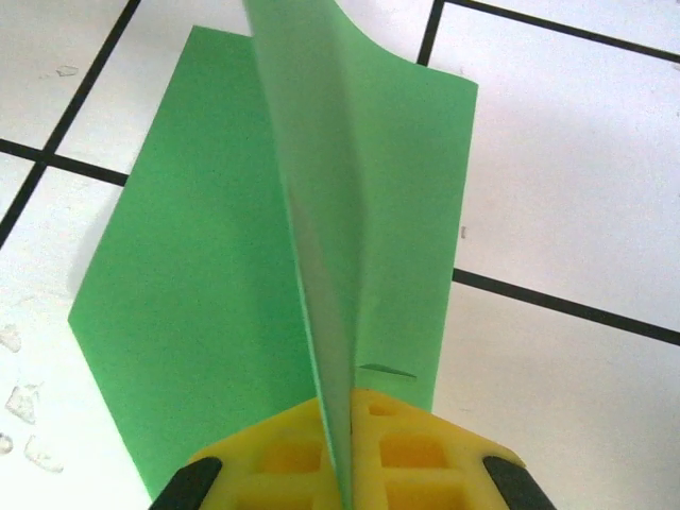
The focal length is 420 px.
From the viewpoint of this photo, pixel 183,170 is 123 millimeters away.
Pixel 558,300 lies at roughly 119 millimeters from the camera.
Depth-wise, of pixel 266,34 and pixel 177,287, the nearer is pixel 177,287.
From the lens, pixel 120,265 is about 114 millimeters away.
